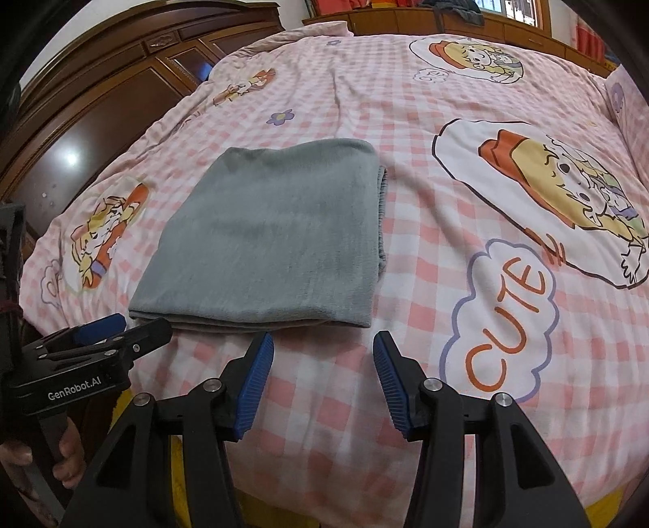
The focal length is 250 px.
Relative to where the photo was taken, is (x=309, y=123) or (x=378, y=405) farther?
(x=309, y=123)

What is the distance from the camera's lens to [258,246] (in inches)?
6.74

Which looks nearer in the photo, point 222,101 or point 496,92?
point 496,92

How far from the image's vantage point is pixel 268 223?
183mm

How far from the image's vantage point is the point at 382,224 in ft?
0.607

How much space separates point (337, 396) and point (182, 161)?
44.9 centimetres

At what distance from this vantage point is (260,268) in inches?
6.17

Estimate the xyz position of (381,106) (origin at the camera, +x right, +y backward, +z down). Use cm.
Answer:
(8.8, -32.5, -26.4)

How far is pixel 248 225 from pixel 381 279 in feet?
0.360

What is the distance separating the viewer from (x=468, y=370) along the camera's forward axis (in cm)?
11.2

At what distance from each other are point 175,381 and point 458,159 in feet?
1.091

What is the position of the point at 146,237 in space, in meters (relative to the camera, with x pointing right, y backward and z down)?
(-0.232, -0.260, -0.045)

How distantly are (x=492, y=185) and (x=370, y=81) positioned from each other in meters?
0.407

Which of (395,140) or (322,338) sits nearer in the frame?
(322,338)

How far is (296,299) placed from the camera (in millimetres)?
129

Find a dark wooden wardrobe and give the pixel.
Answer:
(101, 105)

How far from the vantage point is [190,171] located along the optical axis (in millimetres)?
331

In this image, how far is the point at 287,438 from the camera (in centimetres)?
11.5
